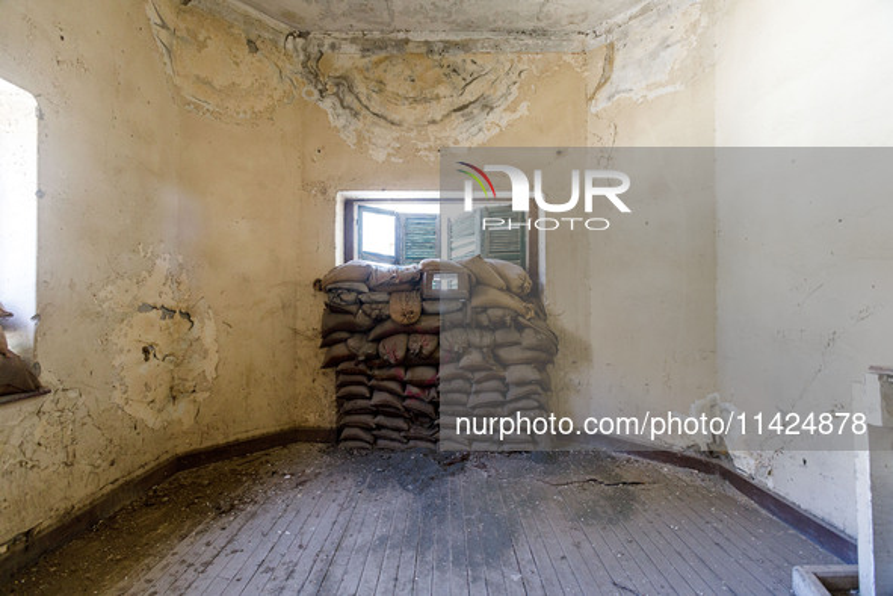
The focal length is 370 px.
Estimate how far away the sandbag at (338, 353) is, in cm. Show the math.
Edge pixels: (322, 367), (354, 354)
Physical size ≈ 25.2 cm
Size in pixels = √((354 − 322)² + (367 − 354)²) = 35 px
Distance from the camera = focal length × physical size / size in pixels = 370 × 25.2 / 35 = 266.4 cm
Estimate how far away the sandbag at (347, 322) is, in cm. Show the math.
Edge pixels: (321, 323), (374, 323)
Physical size ≈ 38.2 cm
Size in pixels = 374 − 321 = 53 px
Distance from the camera = focal length × physical size / size in pixels = 370 × 38.2 / 53 = 266.7 cm
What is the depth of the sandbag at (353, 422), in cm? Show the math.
Edge pixels: (337, 421), (374, 421)
Physical size ≈ 26.4 cm
Size in pixels = 374 − 337 = 37 px
Distance from the camera = focal length × physical size / size in pixels = 370 × 26.4 / 37 = 264.0 cm
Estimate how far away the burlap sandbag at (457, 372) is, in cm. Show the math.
Edge pixels: (438, 375), (470, 373)
Physical size ≈ 22.1 cm
Size in pixels = √((470 − 438)² + (375 − 373)²) = 32 px
Distance from the camera = focal length × physical size / size in pixels = 370 × 22.1 / 32 = 255.5 cm
